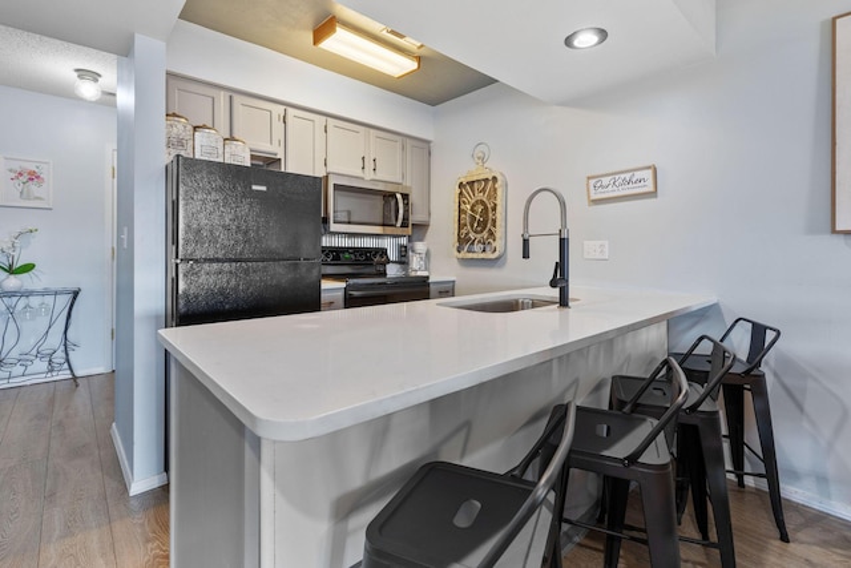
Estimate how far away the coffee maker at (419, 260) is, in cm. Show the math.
Edge pixels: (418, 241), (418, 275)
Physical span ≈ 30.5 cm
Span in the image = 275 − 241 = 34 px
Focal length ≈ 430 px
Distance from the camera = focal length × physical span ÷ span in the image = 430 × 30.5 ÷ 34 = 385.7 cm
